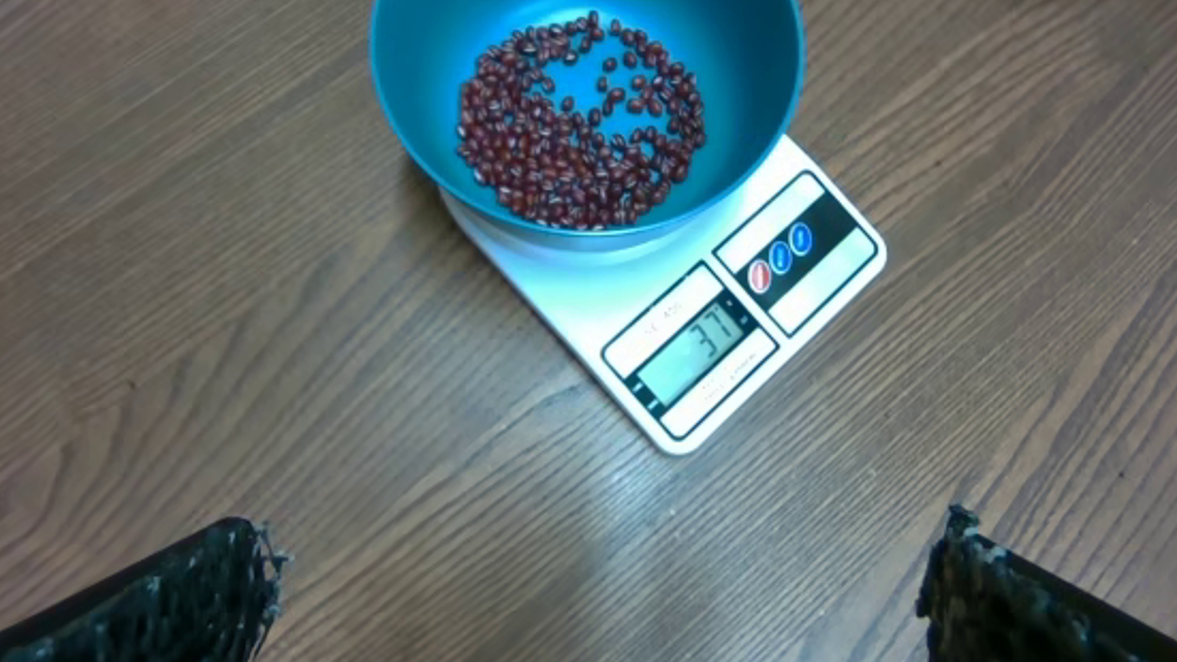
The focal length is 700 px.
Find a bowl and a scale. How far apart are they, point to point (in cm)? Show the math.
Bowl: at (742, 16), depth ≈ 30.0 cm
Scale: at (776, 270), depth ≈ 33.3 cm
Gap across the image ≈ 11.0 cm
Depth gap = 33.3 - 30.0 = 3.3 cm
Distance = √(gap across the image² + depth gap²) = √(11.0² + 3.3²) = 11.5 cm
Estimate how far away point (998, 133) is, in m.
0.38
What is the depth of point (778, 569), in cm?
31.6
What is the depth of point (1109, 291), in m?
0.36
